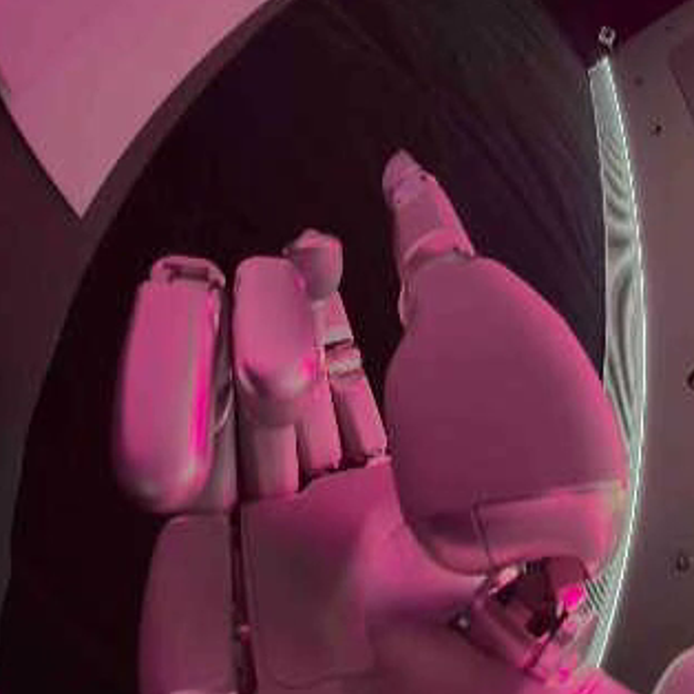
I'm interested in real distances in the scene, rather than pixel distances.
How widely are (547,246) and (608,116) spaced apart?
1.76 meters

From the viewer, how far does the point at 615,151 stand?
57.62 inches

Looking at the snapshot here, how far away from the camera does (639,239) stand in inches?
50.08

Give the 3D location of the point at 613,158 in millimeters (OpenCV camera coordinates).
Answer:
(2042, -1121, 1485)

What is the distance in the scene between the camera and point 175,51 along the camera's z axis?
0.16m

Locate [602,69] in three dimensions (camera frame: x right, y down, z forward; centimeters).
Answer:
(236.9, -205.1, 158.3)

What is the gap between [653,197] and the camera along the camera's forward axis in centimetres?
116.9

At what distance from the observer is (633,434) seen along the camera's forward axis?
1.15 metres

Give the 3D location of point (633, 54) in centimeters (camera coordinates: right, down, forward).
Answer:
(240.8, -195.2, 121.2)

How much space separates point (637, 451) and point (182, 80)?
207.6 cm

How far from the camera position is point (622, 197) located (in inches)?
55.09

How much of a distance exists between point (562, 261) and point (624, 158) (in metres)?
1.29

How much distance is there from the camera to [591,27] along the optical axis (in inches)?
55.04

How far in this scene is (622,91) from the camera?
1385mm

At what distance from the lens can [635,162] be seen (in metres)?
1.31
